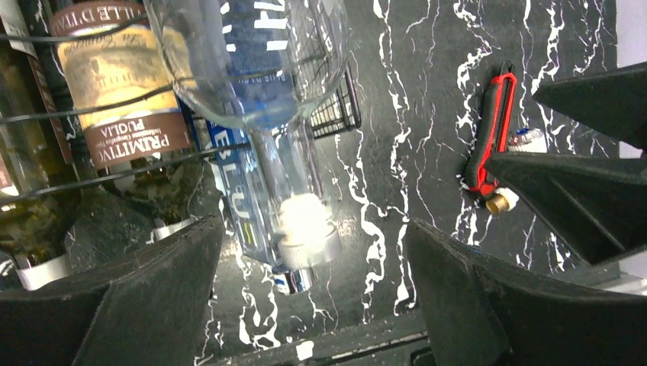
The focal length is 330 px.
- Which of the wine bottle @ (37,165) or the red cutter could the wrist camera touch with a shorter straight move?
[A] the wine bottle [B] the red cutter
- [A]
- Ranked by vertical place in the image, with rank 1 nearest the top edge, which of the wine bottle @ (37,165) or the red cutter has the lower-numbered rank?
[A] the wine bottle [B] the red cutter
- [B]
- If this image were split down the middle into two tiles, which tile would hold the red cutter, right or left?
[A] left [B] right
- [B]
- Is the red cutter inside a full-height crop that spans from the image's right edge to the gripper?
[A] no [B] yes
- [B]
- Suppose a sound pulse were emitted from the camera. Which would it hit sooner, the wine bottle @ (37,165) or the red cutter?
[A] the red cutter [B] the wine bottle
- [B]
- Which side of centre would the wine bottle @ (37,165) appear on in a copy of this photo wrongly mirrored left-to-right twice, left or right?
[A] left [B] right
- [A]
